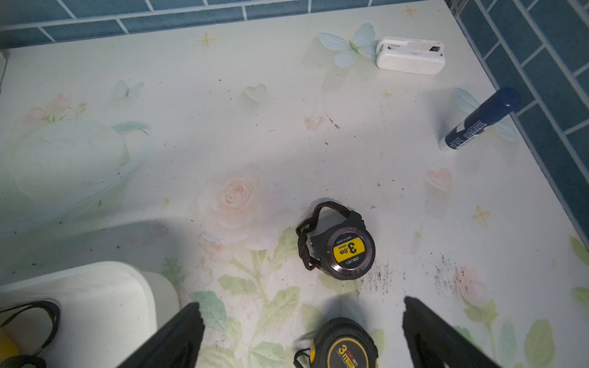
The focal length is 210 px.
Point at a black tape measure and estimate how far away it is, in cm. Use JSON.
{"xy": [344, 246], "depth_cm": 22.5}
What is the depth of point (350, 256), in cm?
22.2
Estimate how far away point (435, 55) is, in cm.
33.1
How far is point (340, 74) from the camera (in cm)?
34.7
